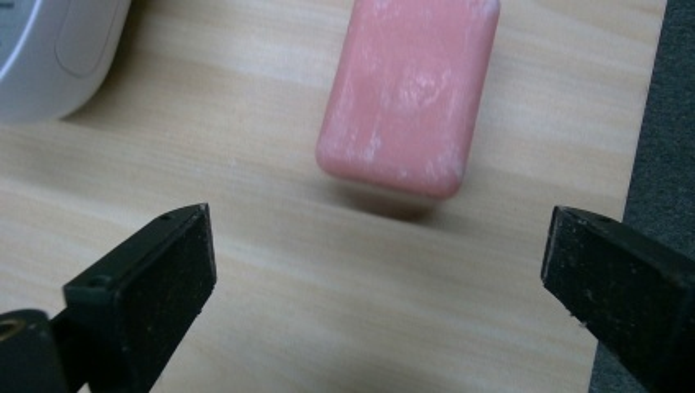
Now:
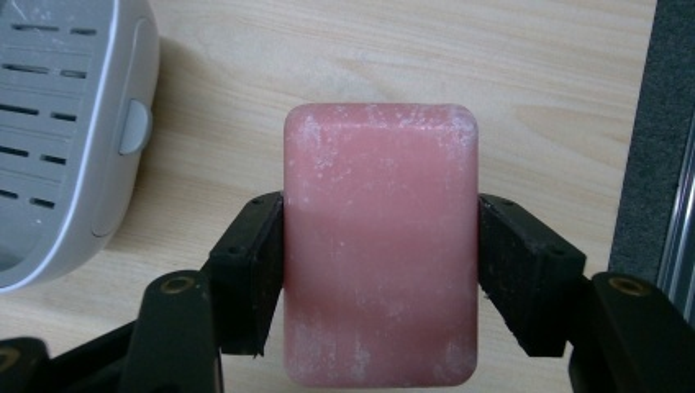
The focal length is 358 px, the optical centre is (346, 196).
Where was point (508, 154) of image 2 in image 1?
[512, 30]
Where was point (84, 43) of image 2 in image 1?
out of view
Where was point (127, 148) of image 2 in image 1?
out of view
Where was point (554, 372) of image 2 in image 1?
hidden
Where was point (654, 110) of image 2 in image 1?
out of view
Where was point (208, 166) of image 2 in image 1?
[193, 46]
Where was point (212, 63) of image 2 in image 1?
out of view
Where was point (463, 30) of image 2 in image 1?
out of view
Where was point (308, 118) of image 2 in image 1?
out of view
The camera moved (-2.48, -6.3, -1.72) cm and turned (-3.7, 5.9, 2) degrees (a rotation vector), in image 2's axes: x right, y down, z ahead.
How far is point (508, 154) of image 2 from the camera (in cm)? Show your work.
Match in image 1: (512, 30)
Lens distortion: small
With the camera's turn undone = (512, 30) rotated by (3.7, -5.9, -2) degrees = (468, 3)
Shift in y = 3 - 154 = -151 px
Pixels from centre = 3 - 196 = -193 px
Depth = (focal length * move down - pixels from centre * move ahead) / shift = (358 * (-6.3) - (-193) * (-1.72)) / (-151) = (-2255.4 - 331.96) / (-151) = -2587.36 / (-151) = 17.1 cm
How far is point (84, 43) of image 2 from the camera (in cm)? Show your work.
Match in image 1: out of view, so can't triangulate
Depth: about 13.3 cm
